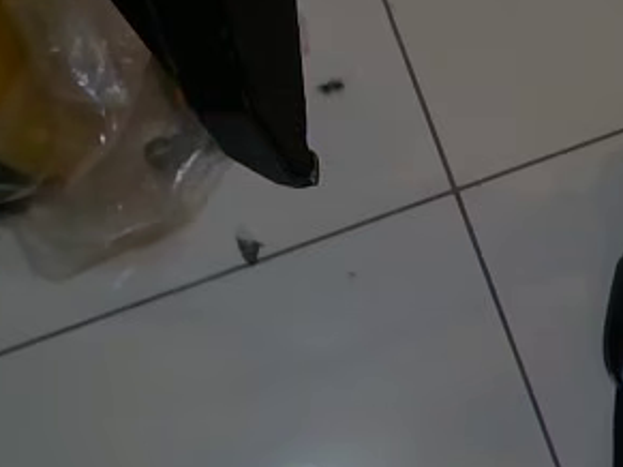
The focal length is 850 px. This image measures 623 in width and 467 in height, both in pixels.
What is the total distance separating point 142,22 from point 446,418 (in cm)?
55.3

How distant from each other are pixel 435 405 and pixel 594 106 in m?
0.253

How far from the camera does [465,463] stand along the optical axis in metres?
0.596

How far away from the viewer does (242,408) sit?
2.071 ft

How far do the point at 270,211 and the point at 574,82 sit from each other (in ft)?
0.813

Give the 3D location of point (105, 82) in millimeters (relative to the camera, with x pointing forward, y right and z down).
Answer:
(584, -129, -97)

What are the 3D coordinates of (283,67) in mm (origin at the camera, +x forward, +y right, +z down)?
(98, -3, -18)

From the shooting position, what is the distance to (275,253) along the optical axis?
0.646 m

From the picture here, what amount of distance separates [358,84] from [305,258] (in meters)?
0.138

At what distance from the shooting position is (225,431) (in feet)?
2.069

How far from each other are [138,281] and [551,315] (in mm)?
304

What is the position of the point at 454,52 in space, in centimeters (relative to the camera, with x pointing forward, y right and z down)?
(65.1, 11.0, -13.8)

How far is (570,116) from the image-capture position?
626 mm

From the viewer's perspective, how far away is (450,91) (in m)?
0.646

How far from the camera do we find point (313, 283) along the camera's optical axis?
2.091 ft

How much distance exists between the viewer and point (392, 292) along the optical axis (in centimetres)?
62.6

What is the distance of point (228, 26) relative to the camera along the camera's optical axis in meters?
0.082

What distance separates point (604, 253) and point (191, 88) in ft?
1.841
